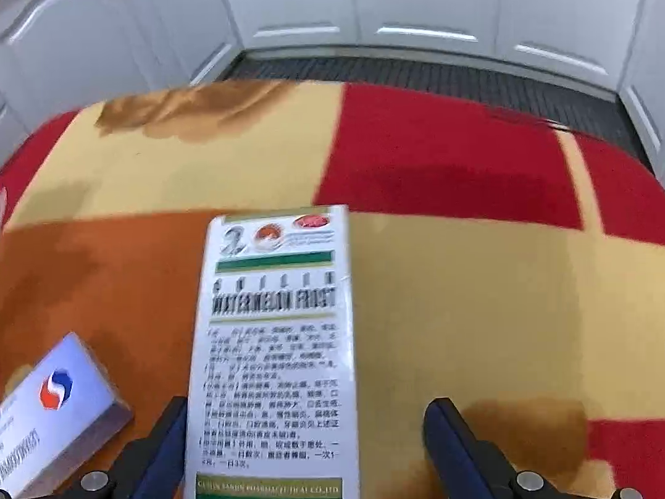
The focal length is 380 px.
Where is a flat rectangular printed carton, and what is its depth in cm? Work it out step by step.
Location: (276, 349)
Endpoints: (191, 364), (355, 364)
Apparent span = 355 − 191 = 164 px
Real span ≈ 5.0 cm
Depth = focal length × real span / apparent span = 380 × 5.0 / 164 = 11.6 cm
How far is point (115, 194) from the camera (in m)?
0.208
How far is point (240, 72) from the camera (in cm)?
121.4
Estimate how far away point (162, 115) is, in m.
0.238
